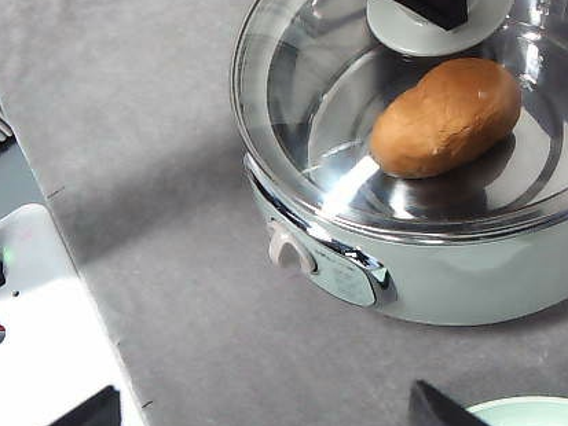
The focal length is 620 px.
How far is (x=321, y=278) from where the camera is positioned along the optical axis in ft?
1.222

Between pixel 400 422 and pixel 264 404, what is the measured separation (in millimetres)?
91

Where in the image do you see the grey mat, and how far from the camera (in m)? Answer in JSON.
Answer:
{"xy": [226, 338], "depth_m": 0.443}

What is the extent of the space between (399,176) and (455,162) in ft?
0.121

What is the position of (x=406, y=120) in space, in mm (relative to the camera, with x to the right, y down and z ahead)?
(72, -55, 375)

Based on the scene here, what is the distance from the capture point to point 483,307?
1.151 feet

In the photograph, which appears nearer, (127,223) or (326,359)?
(326,359)

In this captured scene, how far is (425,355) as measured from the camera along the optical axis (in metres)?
0.403

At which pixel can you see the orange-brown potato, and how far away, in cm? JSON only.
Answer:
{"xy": [443, 114], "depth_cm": 36.8}

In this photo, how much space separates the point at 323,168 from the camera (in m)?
0.439

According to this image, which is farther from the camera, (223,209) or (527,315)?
(223,209)

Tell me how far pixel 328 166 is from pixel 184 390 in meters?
0.188

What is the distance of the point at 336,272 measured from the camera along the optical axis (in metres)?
0.351

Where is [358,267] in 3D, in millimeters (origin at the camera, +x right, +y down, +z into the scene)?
(39, 29, 329)

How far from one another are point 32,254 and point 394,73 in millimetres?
331

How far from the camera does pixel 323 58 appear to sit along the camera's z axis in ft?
1.452

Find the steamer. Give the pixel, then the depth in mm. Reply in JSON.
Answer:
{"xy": [458, 257], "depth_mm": 302}

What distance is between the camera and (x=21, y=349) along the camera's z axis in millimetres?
482

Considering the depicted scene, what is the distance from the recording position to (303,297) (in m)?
0.444

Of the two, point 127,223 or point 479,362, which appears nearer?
point 479,362
